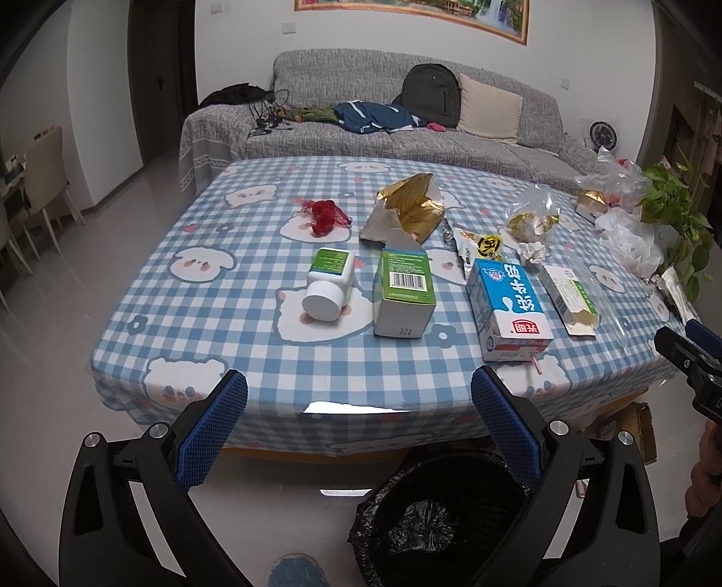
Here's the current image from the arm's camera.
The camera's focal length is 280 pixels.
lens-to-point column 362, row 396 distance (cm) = 22
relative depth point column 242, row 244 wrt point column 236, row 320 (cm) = 9
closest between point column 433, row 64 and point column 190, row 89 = point column 433, row 64
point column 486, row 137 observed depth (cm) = 128
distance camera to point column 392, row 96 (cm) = 128
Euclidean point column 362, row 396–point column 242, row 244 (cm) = 26
